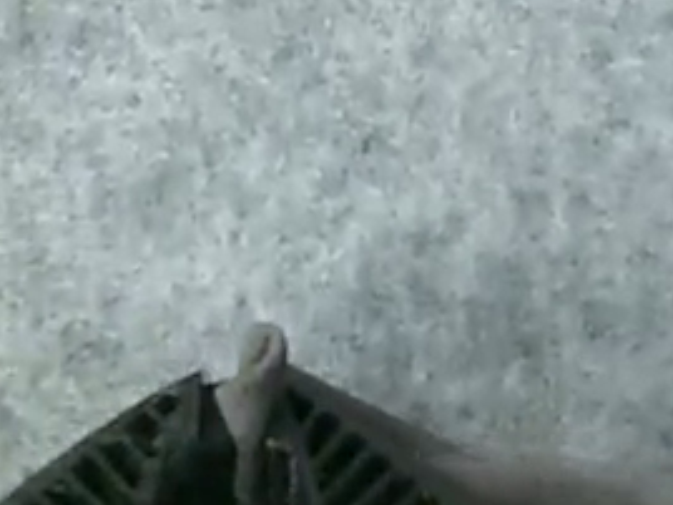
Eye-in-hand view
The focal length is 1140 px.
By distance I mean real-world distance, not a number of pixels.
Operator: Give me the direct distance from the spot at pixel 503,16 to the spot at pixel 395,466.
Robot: 6.0 cm.
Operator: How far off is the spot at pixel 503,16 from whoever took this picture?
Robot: 14.1 cm.
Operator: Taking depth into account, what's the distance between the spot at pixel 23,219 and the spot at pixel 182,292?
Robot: 2.3 cm.
